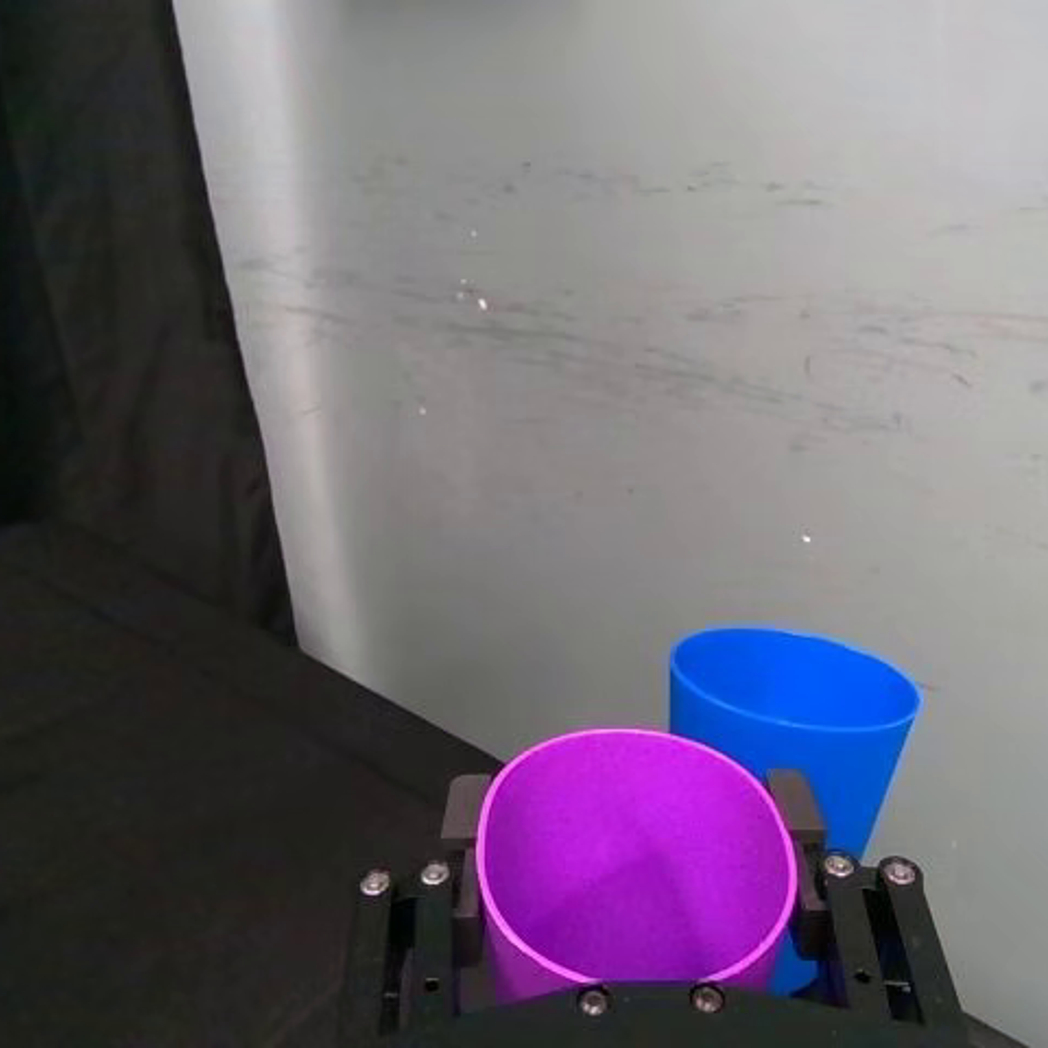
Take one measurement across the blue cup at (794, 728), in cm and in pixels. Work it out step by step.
Real size ~ 5.9 cm
Edges: (672, 682), (894, 767)
Size in pixels = sqrt((894 - 672)**2 + (767 - 682)**2) = 238 px
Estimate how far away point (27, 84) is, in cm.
69.6
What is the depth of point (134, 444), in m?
0.843
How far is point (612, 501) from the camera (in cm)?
74.4
